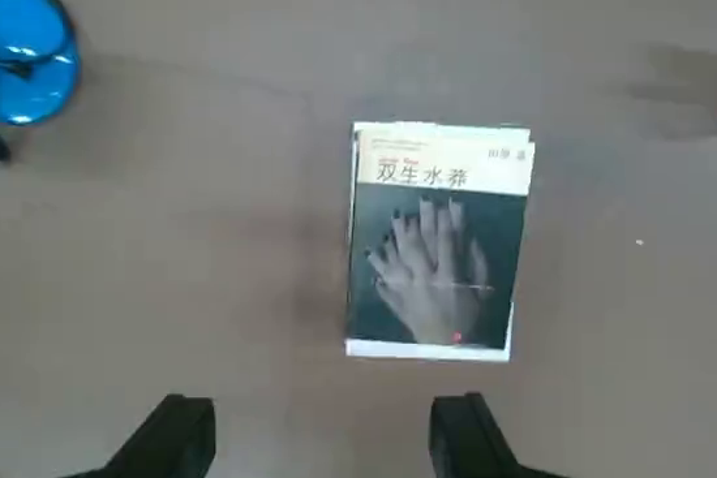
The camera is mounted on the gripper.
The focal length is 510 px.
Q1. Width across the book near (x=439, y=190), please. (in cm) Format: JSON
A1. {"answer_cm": 16.8}

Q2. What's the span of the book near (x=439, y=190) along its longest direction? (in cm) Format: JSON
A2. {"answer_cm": 23.5}

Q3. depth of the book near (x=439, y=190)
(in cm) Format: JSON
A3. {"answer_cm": 48.5}

